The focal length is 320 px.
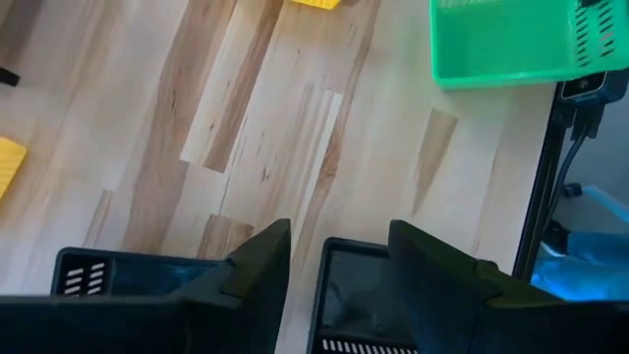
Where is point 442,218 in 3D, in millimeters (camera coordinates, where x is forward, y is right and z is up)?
(337, 133, -41)

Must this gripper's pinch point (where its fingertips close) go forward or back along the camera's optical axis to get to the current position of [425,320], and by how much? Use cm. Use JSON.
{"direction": "back", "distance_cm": 2.8}

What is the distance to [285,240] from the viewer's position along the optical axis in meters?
0.092

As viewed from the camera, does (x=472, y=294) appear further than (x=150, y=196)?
No

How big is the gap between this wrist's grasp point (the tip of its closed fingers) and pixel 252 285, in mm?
52

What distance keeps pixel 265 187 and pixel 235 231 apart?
0.052 metres

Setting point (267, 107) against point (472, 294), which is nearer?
point (472, 294)

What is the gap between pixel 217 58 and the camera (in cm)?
31.7

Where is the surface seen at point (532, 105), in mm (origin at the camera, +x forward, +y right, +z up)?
(357, 244, 85)

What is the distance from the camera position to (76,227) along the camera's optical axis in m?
0.292

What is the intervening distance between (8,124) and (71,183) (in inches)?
3.04

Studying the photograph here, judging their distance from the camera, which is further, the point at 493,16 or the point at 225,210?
the point at 493,16

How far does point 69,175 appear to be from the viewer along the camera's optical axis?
294mm

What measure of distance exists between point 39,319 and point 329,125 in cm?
30.5

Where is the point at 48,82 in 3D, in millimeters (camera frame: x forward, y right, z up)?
(296, -253, 92)

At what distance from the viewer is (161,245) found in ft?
0.987

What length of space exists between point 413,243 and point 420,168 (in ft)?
0.871

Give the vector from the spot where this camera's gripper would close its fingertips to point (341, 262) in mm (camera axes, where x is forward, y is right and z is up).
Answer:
(201, 14, -61)

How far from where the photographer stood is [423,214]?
1.098 feet

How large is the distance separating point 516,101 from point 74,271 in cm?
47.5

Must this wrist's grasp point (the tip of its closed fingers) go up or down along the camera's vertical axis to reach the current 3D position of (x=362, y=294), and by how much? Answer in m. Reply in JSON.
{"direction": "down", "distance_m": 0.093}

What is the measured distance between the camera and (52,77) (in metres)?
0.297

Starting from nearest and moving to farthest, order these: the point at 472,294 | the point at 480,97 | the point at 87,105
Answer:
1. the point at 472,294
2. the point at 87,105
3. the point at 480,97

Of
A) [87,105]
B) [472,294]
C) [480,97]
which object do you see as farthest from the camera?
[480,97]

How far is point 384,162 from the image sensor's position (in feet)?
1.091

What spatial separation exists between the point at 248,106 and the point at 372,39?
15.1 centimetres

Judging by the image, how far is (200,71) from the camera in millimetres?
314
